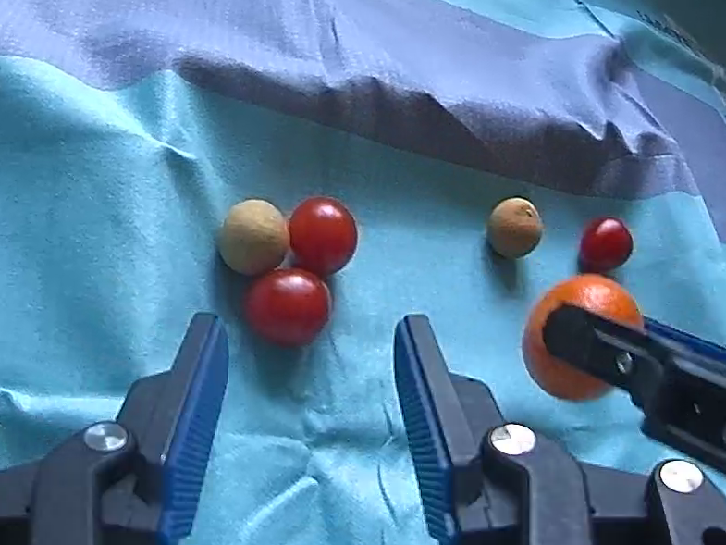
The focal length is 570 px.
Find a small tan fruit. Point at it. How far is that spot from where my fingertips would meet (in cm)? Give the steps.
Where the fingertips would meet: at (318, 337), depth ≈ 13.1 cm
Small tan fruit: at (256, 237), depth ≈ 19.4 cm
Ahead = object depth - fingertip depth = 19.4 - 13.1 = 6.3 cm
Right of the fingertips ≈ -2.1 cm
Down from the fingertips ≈ -1.8 cm
Total distance = √(ahead² + right² + down²) = √(6.3² + (-2.1)² + (-1.8)²) = 6.9 cm
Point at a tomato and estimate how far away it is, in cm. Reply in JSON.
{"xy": [608, 243], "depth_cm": 25.9}
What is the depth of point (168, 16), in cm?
26.3
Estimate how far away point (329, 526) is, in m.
0.16
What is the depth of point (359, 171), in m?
0.24
